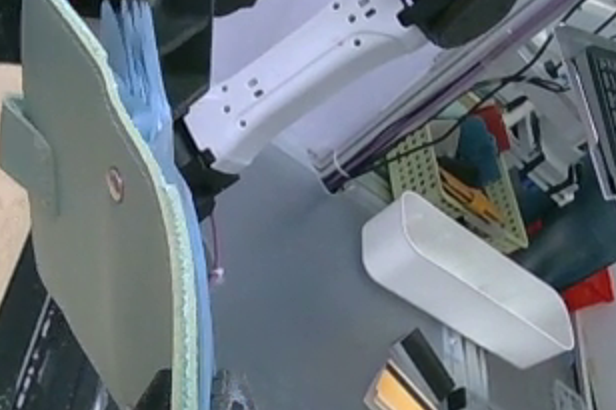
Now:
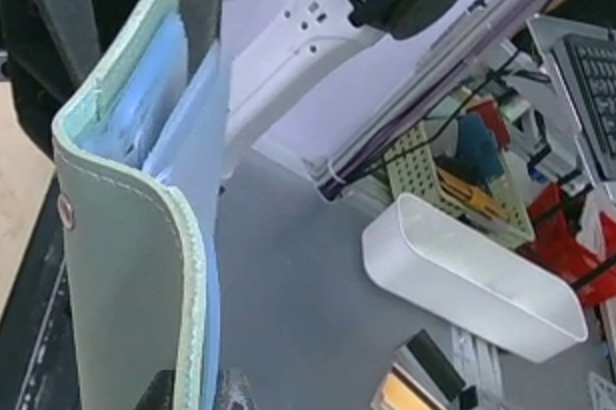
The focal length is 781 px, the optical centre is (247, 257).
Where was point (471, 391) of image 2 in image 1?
[460, 392]
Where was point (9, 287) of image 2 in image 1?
[15, 257]
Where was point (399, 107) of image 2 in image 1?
[409, 104]
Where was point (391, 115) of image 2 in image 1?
[401, 111]
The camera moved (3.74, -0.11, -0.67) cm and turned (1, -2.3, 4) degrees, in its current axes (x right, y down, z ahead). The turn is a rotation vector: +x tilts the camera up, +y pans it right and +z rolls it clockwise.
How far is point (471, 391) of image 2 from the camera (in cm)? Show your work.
In image 1: (460, 392)
Lens distortion: small
With the camera's turn undone = (460, 392) rotated by (-1, 2.3, -4) degrees = (504, 391)
Disparity in x = 504 - 471 = 33 px
Pixels from centre = 504 - 247 = 257 px
Depth = (focal length · move right - pixels from centre · move ahead) / disparity = (781 · 3.74 - 257 · (-0.67)) / 33 = (2920.94 - (-172.19)) / 33 = 3093.13 / 33 = 93.7 cm
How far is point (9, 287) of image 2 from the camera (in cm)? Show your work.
In image 1: (15, 257)
Lens distortion: small
With the camera's turn undone = (15, 257) rotated by (-1, 2.3, -4) degrees = (50, 285)
Disparity in x = 50 - 9 = 41 px
Pixels from centre = 50 - 247 = -197 px
Depth = (focal length · move right - pixels from centre · move ahead) / disparity = (781 · 3.74 - (-197) · (-0.67)) / 41 = (2920.94 - 131.99) / 41 = 2788.95 / 41 = 68.0 cm
